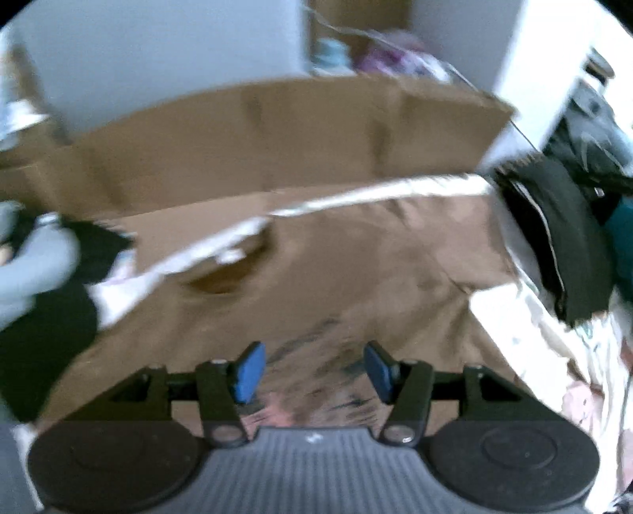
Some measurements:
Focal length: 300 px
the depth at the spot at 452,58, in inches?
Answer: 14.0
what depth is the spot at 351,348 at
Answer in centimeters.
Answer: 35.9
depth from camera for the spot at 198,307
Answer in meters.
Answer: 0.363
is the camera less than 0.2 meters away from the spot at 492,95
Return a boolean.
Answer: false
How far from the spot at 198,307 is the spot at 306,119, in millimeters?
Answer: 309
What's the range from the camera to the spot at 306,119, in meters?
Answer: 0.390
